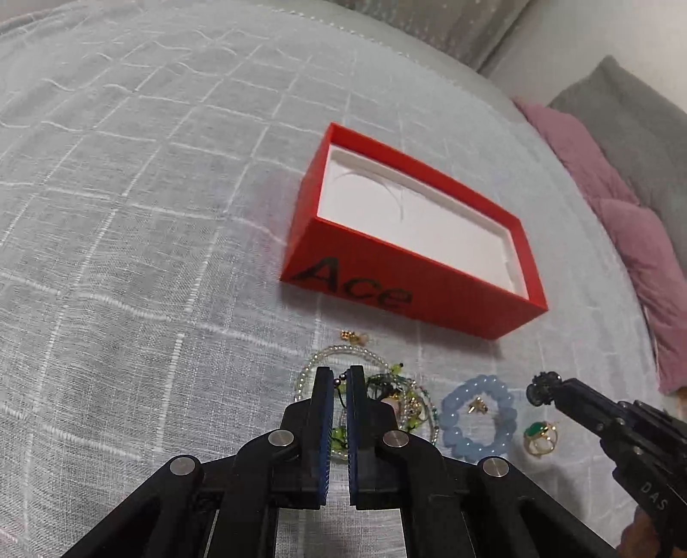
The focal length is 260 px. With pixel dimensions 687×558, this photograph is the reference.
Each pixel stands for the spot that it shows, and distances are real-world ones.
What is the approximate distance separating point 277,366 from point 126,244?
0.11 m

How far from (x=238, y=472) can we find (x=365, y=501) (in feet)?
0.11

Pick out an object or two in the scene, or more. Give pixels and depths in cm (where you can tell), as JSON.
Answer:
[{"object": "small black claw-shaped hair clip", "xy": [542, 389]}, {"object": "grey checked bedspread", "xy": [129, 214], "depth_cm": 15.1}, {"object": "green stone", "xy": [540, 436], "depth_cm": 16.7}]

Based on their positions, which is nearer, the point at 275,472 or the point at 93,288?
the point at 275,472

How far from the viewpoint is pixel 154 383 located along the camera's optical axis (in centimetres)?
11.7

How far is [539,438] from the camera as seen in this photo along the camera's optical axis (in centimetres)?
16.7

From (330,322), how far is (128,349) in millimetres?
110

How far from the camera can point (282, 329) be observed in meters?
0.16

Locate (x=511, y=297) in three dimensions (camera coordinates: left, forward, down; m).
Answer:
(-0.101, 0.166, 0.008)

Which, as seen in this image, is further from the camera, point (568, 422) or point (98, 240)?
point (568, 422)

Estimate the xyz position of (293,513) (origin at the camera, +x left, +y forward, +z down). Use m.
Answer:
(0.024, 0.110, 0.105)

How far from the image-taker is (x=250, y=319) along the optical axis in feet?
0.50

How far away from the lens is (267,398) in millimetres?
137

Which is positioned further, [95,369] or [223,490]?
[95,369]

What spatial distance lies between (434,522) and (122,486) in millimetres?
131

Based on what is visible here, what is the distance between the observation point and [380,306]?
0.18 metres

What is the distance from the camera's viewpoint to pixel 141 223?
152 mm

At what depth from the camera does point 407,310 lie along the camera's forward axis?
18.5cm
